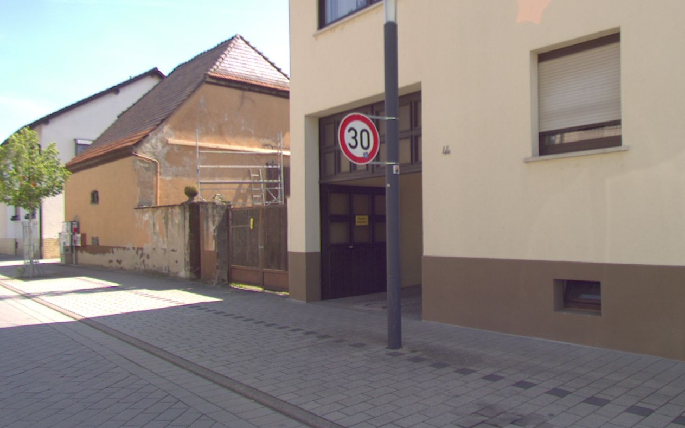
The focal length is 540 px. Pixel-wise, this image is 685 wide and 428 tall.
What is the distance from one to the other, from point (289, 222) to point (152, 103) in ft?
51.0

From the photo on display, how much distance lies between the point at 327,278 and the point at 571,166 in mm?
6062

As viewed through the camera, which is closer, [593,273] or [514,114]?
[593,273]

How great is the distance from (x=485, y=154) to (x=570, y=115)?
1.24 meters

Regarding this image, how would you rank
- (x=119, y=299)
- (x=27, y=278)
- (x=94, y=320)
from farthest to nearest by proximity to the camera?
(x=27, y=278)
(x=119, y=299)
(x=94, y=320)

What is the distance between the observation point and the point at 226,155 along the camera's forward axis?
21118mm

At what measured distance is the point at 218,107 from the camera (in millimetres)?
20949

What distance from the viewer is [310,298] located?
35.6ft

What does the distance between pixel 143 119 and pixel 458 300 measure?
18033 mm

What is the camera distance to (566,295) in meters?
6.51

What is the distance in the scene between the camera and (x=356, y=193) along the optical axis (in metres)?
11.8

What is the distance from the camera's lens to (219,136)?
68.7 feet

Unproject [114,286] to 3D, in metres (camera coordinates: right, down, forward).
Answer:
(-5.90, 1.85, 14.94)

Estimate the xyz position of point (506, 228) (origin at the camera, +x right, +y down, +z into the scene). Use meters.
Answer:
(2.19, 0.18, 6.99)

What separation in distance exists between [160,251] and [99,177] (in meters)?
6.82

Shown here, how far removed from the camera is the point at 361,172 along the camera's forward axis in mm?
9920

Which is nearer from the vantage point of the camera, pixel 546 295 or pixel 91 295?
pixel 546 295

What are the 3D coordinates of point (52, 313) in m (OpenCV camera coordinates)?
(-5.24, 1.77, 10.55)

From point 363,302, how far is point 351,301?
324mm

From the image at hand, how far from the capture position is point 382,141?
650cm

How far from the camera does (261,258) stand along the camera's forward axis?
1299cm

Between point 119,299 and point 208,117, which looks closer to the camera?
point 119,299

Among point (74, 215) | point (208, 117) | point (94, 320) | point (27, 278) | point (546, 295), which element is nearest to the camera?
point (546, 295)
